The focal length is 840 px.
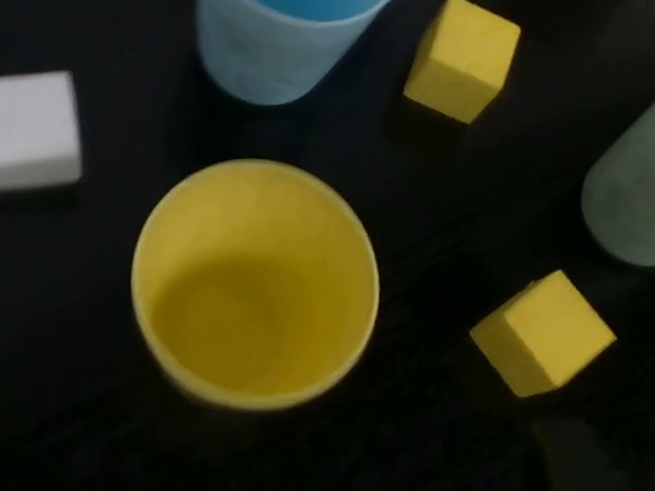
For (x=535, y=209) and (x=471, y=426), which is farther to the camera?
(x=535, y=209)

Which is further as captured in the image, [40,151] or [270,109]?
[270,109]

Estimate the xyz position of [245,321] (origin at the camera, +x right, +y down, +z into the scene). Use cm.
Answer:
(-3.6, 3.3, 36.6)

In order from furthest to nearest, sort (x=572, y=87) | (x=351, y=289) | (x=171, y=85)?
(x=572, y=87), (x=171, y=85), (x=351, y=289)

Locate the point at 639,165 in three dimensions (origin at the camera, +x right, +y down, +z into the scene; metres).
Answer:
(0.138, -0.035, 0.377)

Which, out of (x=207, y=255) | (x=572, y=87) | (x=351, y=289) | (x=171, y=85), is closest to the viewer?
(x=351, y=289)

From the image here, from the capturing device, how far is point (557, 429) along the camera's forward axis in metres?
0.108

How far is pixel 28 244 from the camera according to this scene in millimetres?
357

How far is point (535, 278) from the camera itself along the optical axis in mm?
414

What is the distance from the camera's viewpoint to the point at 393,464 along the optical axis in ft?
1.183

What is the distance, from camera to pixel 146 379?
34.7cm

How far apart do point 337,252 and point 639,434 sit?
0.580 feet

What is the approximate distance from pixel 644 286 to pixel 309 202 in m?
0.197

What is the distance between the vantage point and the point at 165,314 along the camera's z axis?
35.8cm

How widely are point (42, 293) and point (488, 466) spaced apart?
0.206m

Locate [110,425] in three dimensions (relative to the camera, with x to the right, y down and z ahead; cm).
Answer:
(-8.7, 7.2, 33.7)

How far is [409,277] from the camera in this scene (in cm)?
39.5

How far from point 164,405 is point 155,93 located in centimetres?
14.8

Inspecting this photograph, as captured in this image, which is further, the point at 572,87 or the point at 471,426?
the point at 572,87

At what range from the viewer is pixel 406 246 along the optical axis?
0.401m

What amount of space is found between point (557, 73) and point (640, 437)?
0.643 ft

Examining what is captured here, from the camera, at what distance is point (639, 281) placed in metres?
0.428

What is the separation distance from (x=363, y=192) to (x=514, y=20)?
0.145m
